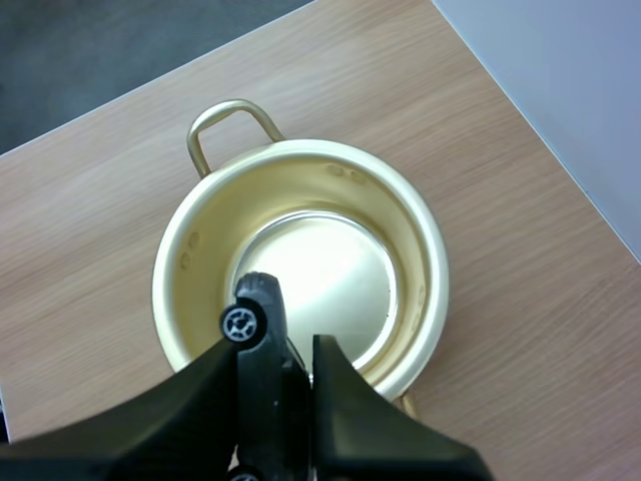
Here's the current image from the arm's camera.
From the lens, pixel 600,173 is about 257 millimeters away.
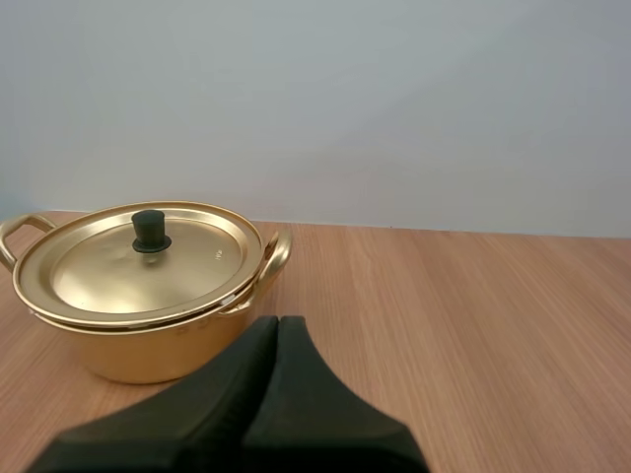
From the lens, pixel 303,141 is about 454 millimeters away.
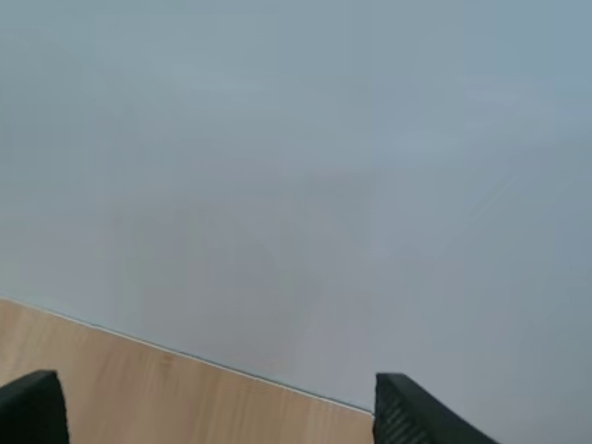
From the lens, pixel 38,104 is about 258 millimeters away.
